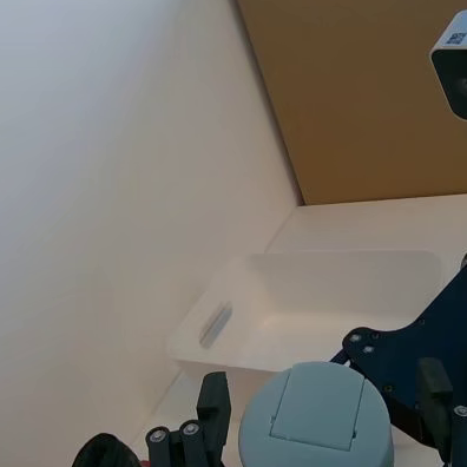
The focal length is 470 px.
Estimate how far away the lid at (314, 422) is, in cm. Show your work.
Real span ≈ 5.1 cm
Opposite edges: (240, 429), (388, 416)
Apparent span = √((388 - 240)² + (429 - 416)²) = 149 px
Depth = focal length · real span / apparent span = 470 · 5.1 / 149 = 16.1 cm
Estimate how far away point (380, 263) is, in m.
0.58
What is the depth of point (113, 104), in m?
0.58
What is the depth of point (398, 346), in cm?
22.8
